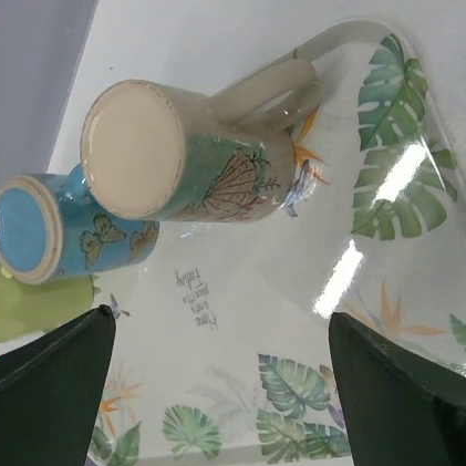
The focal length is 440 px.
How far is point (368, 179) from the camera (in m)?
0.315
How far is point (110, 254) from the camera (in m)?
0.360
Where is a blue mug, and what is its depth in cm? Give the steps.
Pixel: (52, 233)
Edges: (64, 175), (83, 274)
Size in pixels = √((83 - 64)² + (274 - 175)²) = 101 px
Actual size ≈ 7.8 cm
Depth = focal length × actual size / size in pixels = 440 × 7.8 / 101 = 34.0 cm
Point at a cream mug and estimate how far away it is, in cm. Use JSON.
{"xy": [171, 154], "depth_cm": 22.3}
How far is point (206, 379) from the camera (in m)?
0.415
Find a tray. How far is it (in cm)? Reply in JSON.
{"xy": [219, 395], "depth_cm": 41.2}
